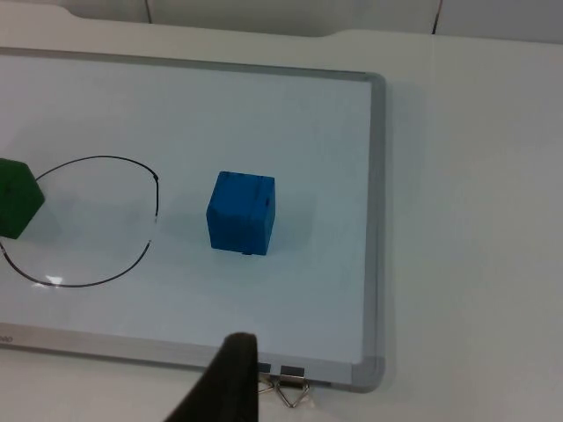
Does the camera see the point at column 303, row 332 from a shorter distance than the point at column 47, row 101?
Yep

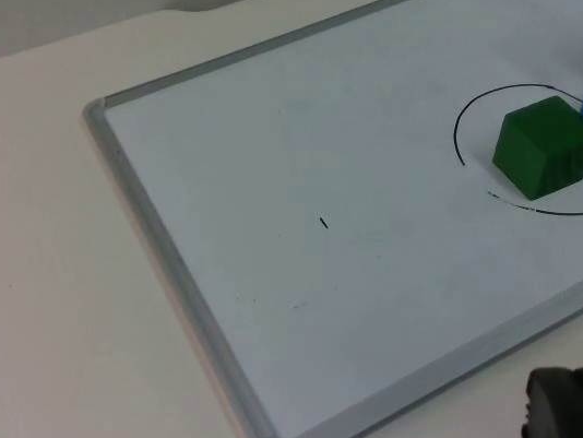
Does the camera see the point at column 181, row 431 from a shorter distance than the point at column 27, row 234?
Yep

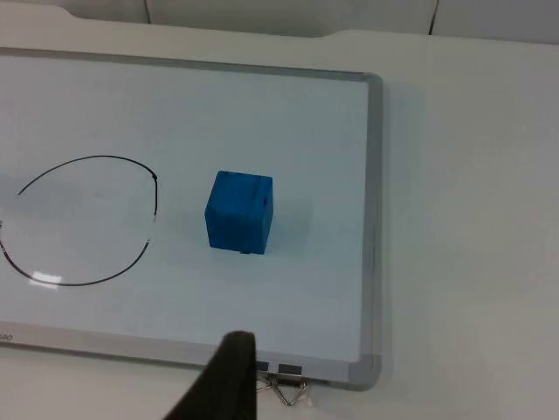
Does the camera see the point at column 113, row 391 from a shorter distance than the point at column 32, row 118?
Yep

